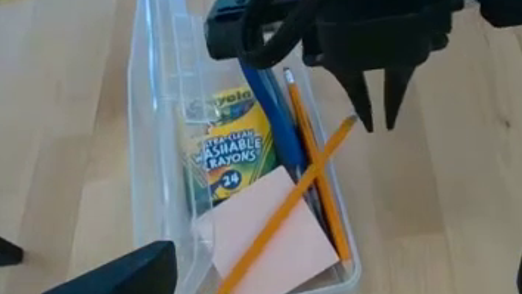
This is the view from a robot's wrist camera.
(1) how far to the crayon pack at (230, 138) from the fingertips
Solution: 10.7 inches
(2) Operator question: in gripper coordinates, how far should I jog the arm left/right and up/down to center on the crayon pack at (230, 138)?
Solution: left by 2.7 inches, then down by 1.4 inches
